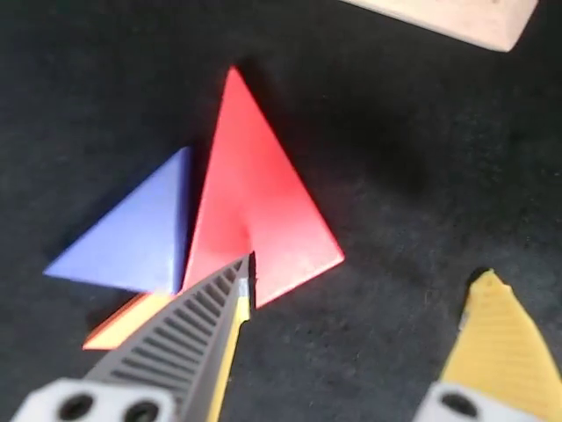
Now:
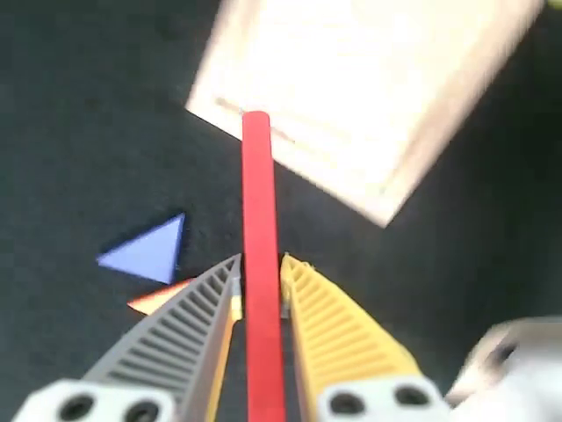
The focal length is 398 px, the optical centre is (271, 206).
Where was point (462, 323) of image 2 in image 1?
out of view
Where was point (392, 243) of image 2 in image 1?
[509, 107]
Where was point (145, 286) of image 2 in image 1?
[113, 303]
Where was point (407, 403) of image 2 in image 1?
on the gripper
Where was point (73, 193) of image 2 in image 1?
out of view
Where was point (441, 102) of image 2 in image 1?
out of view
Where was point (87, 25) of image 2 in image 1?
out of view
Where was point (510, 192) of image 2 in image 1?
out of view
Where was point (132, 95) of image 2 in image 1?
out of view
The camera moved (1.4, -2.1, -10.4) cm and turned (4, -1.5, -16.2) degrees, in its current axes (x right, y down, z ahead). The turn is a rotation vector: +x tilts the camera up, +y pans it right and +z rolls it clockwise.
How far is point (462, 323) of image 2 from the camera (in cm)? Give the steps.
Match in image 1: out of view, so can't triangulate
Depth ~ 24.4 cm
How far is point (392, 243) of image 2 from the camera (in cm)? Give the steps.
Match in image 1: (509, 107)
Lens distortion: small
With the camera's turn undone = (509, 107) rotated by (-4, 1.5, 16.2) degrees = (536, 206)
Parallax in x = 536 - 392 = 144 px
Pixels from centre = 536 - 271 = 265 px
Depth = (focal length * move right - pixels from centre * move ahead) / parallax = (398 * 1.4 - 265 * (-10.4)) / 144 = (557.2 - (-2756)) / 144 = 3313.2 / 144 = 23.0 cm
